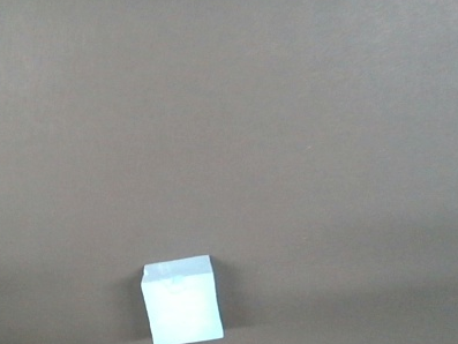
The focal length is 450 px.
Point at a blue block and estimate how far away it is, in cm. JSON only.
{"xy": [181, 303], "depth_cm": 36.7}
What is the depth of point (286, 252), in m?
0.423
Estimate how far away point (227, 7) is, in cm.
37.7
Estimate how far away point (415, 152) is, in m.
0.405
